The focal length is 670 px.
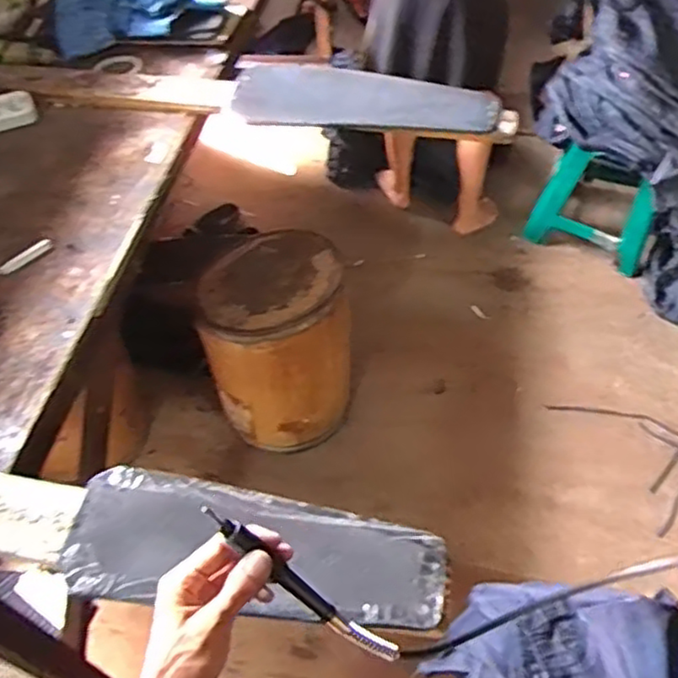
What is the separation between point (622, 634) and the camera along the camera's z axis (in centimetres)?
112.1

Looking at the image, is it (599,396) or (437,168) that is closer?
(599,396)

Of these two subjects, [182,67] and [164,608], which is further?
[182,67]

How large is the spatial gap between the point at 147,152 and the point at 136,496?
2.608 feet

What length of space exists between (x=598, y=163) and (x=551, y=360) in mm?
691

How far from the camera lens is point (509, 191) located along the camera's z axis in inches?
98.04

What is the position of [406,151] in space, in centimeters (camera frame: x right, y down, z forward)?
(23.7, -65.6, 235.5)

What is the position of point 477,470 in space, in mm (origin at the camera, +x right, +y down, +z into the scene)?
(412, 390, 2004)

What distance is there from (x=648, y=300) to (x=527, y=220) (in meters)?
0.505

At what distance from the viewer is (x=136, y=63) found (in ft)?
5.254

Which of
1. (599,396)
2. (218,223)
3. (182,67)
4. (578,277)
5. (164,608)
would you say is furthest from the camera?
(218,223)

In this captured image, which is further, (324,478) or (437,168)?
(437,168)

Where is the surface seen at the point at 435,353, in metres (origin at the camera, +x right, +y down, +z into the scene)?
(0.319, 0.049, 2.224)

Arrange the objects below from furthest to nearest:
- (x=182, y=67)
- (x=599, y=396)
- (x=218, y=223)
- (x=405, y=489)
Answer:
(x=218, y=223)
(x=599, y=396)
(x=405, y=489)
(x=182, y=67)

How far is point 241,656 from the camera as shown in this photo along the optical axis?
5.236 feet

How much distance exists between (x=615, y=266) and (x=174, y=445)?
1.649m

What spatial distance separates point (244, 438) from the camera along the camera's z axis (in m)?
1.932

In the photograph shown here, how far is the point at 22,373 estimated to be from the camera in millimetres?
1019

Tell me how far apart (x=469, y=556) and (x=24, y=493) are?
125.6 centimetres

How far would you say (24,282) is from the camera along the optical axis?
118.1 cm

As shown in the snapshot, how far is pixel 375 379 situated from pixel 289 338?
0.665m

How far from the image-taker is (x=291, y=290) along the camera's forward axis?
1.579m

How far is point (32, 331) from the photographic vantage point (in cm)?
107.9
